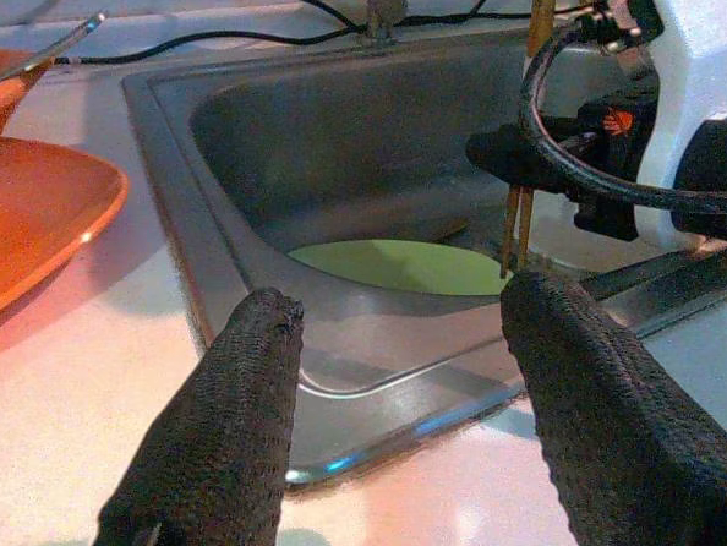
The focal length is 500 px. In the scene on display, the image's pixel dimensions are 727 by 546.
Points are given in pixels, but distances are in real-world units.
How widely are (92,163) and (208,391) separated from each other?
222 millimetres

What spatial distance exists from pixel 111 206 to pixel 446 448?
0.524 feet

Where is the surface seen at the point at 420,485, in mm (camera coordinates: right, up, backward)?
(15, -56, -129)

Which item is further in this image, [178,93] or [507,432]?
[178,93]

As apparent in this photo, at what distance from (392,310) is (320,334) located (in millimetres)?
28

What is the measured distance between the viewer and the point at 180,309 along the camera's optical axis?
18.3cm

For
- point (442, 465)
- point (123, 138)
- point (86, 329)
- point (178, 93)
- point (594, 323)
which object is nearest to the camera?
point (594, 323)

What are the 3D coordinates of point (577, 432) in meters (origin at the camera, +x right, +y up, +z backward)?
(0.032, -0.024, -0.074)

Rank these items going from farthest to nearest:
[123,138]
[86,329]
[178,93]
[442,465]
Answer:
1. [178,93]
2. [123,138]
3. [86,329]
4. [442,465]

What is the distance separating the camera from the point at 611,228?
8.41 inches

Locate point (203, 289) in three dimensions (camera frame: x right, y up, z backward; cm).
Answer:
(-6.0, -0.6, -18.6)

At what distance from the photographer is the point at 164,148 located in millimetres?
298

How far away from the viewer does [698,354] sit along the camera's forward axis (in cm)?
16.8

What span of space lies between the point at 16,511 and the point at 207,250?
109 millimetres

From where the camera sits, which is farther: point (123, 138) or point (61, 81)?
point (61, 81)

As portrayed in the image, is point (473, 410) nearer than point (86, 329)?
Yes

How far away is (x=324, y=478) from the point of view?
0.409 feet

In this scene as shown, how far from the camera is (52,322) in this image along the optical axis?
0.585 ft

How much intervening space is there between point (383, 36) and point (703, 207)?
437 millimetres

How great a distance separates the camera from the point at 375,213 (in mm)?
550

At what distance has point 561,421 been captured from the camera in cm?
7.8

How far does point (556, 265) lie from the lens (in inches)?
18.16

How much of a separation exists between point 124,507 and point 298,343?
46 millimetres
